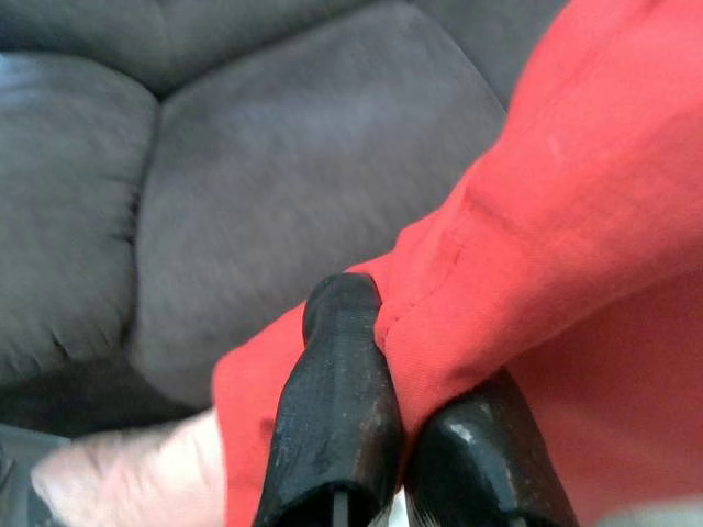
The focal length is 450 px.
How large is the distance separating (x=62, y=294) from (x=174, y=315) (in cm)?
10.3

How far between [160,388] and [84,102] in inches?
16.14

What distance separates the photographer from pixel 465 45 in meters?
0.524

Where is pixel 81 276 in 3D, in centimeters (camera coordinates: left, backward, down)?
(26.9, -43.7, 1.7)

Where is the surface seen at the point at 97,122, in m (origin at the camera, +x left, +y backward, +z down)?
(0.348, -0.599, -0.184)

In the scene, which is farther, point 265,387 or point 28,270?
point 28,270

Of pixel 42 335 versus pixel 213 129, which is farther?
pixel 213 129

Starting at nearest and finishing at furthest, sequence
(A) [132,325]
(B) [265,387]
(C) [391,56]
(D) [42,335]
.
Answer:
(B) [265,387] < (D) [42,335] < (A) [132,325] < (C) [391,56]

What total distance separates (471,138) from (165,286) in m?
0.354

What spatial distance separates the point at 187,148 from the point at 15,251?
0.234 m

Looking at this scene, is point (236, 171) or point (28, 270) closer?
point (28, 270)

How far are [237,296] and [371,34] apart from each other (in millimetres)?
385

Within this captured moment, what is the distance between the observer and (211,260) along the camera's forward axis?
0.469 m

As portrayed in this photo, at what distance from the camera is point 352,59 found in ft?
1.838

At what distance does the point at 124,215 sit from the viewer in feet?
1.707

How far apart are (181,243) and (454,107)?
0.327 meters

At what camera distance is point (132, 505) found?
0.514 metres

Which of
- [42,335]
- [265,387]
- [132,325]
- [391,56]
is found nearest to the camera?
[265,387]

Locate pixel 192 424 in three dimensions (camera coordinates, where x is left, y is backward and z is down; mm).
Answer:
(195, -532, 198)

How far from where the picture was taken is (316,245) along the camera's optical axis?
1.483ft

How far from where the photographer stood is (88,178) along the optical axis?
51.9 centimetres

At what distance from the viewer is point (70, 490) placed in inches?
20.83

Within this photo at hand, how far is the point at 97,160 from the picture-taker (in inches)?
21.51
